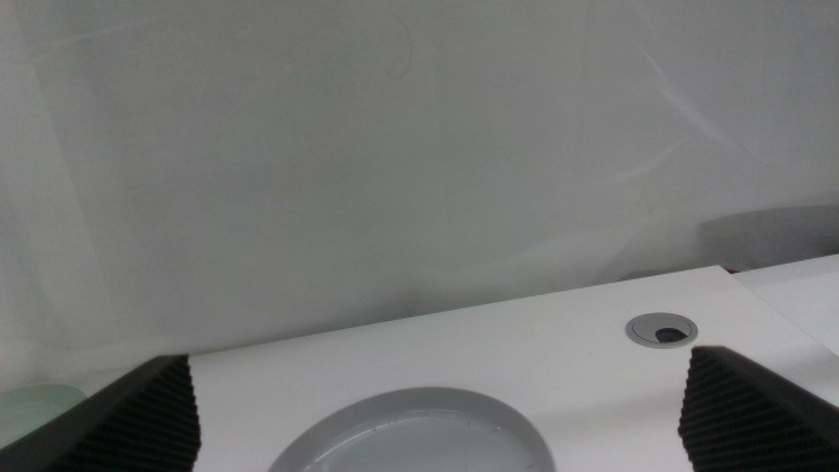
- Check: the round grey grommet lies to the left of the end effector? Reply YES or NO.
- NO
- How far in the gripper's pointing direction does the round grey grommet lie beyond the fingertips (m)?
- 0.357 m
